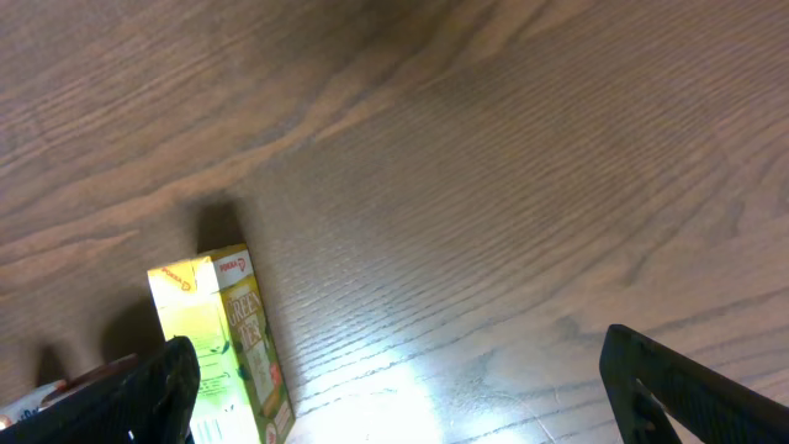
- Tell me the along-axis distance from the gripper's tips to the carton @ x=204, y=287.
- 113 mm.
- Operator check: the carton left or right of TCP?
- Left.
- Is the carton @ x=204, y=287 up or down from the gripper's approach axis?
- Down.
